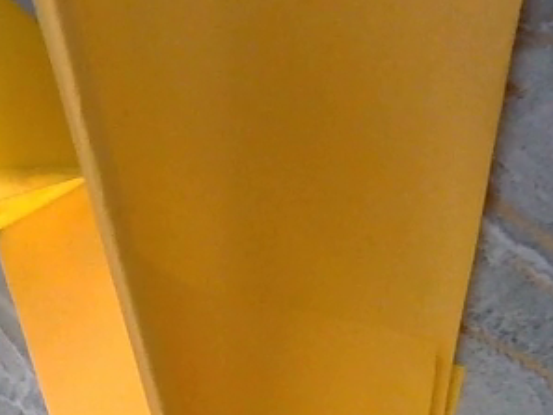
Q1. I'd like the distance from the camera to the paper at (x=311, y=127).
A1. Estimated at 0.089 m.

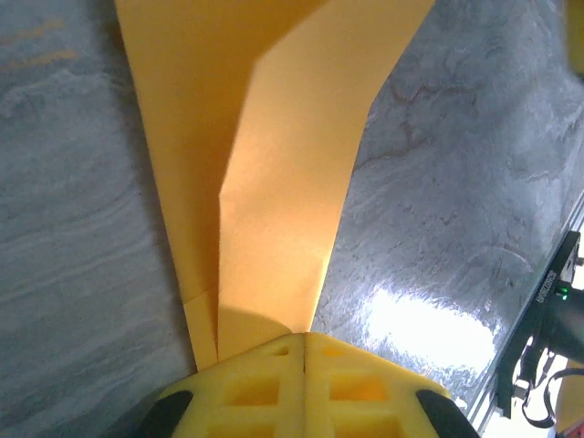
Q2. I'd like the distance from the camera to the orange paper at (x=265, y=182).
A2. Estimated at 0.074 m.

